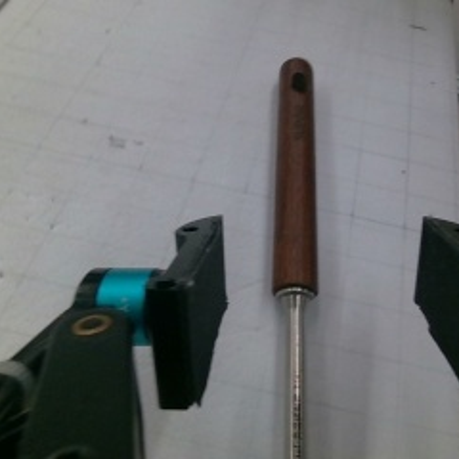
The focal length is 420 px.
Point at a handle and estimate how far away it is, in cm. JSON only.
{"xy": [297, 226], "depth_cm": 15.8}
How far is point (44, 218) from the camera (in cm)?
16.5
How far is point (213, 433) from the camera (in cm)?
13.3
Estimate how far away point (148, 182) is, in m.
0.18
